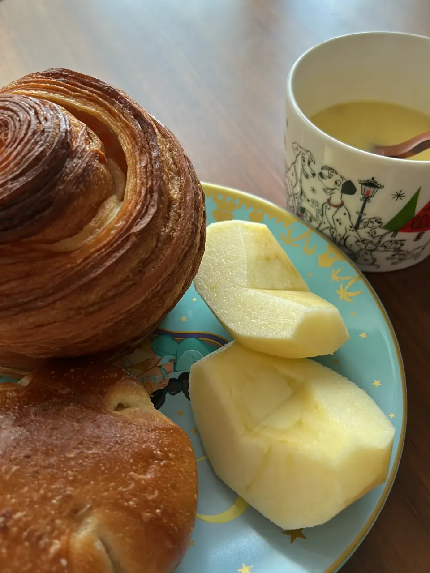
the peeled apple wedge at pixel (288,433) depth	9.4 inches.
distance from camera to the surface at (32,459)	8.5 inches.
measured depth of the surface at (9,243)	8.6 inches.
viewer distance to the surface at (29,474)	8.4 inches.
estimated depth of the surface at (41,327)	8.9 inches.
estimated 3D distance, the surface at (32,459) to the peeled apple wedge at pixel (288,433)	3.1 inches.
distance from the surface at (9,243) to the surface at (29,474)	2.6 inches.
